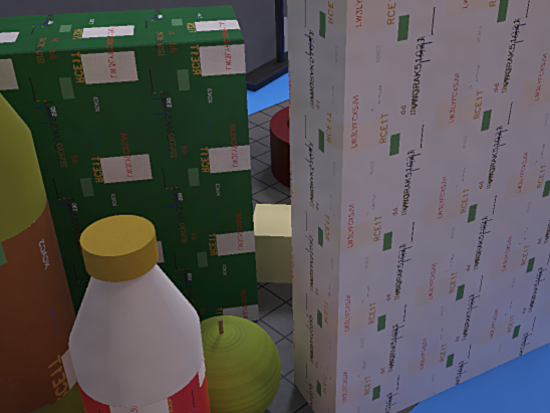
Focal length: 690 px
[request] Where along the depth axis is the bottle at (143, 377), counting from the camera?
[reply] About 11.7 inches.
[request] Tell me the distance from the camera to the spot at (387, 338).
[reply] About 15.2 inches.
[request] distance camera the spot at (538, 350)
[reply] About 18.4 inches.
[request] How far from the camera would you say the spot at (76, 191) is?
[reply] About 16.8 inches.
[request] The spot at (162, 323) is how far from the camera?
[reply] About 11.7 inches.
